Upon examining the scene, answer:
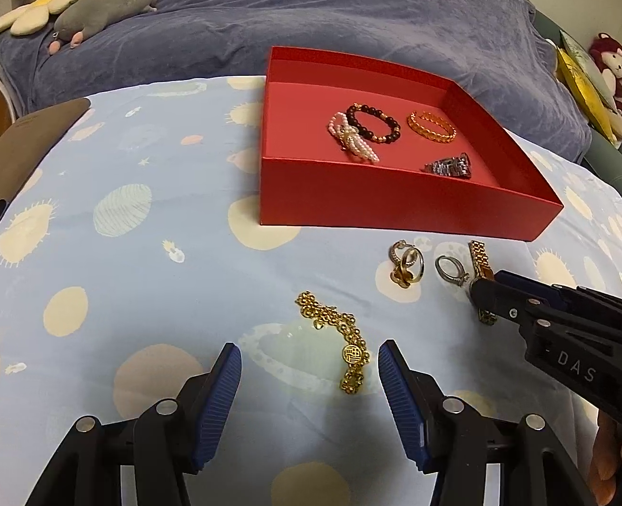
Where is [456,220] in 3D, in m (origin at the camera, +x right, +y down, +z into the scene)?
(0.101, -0.024, 0.188)

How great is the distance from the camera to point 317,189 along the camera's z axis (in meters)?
0.16

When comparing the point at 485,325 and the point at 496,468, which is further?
the point at 485,325

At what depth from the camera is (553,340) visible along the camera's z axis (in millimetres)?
79

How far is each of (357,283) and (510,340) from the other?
0.11 meters

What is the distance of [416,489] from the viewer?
9.8cm

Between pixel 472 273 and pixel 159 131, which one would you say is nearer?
pixel 472 273

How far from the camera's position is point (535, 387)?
0.439 feet

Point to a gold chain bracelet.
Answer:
(353, 354)

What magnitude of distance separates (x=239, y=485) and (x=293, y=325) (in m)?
0.08

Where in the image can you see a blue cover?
(310, 17)

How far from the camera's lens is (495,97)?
69.9 centimetres

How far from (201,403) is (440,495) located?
0.07 meters

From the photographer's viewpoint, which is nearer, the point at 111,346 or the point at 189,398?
the point at 189,398

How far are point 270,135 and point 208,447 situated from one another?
0.753 feet

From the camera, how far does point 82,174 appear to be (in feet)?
0.62

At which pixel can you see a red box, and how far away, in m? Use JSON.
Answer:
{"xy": [405, 203], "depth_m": 0.172}

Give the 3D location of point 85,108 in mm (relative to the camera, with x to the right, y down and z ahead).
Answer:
(-277, -187, 252)

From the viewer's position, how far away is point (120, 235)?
16.0cm

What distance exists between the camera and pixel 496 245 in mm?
203

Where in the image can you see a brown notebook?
(15, 165)
